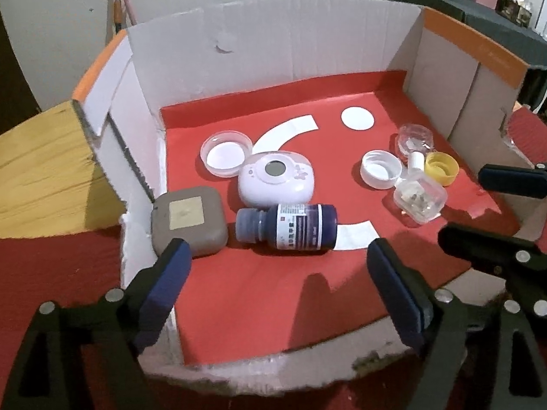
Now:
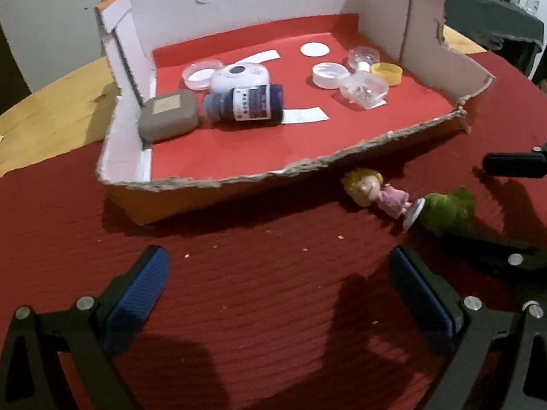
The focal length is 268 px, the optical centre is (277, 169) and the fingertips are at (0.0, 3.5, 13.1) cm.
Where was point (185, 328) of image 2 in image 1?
out of view
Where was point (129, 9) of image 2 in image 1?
[130, 58]
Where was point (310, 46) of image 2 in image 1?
[353, 112]
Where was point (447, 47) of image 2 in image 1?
[509, 143]
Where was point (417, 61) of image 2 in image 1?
[469, 145]
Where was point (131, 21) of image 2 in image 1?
[133, 73]
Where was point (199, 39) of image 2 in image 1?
[219, 98]
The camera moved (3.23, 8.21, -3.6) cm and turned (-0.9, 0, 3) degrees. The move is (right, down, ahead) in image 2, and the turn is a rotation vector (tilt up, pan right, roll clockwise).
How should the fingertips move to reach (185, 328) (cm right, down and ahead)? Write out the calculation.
In image 1: out of view, so can't triangulate
Estimated depth ≈ 11.4 cm
Right of the camera ≈ -4.7 cm
Down from the camera ≈ 8.2 cm
From the fingertips = (right, down, depth) - fingertips = (-4.7, 8.2, 11.4) - (0.0, 3.5, 13.1) = (-4.7, 4.7, -1.7) cm
Between the fingers? no
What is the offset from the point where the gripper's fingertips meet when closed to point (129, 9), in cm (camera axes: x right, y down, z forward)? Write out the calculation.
In image 1: (130, 58)
Lens distortion: too large to triangulate
Estimated depth ≈ 20.9 cm
Right of the camera ≈ -15.3 cm
Down from the camera ≈ -16.7 cm
From the fingertips = (right, down, depth) - fingertips = (-15.3, -16.7, 20.9) - (0.0, 3.5, 13.1) = (-15.3, -20.2, 7.8) cm
Between the fingers? no
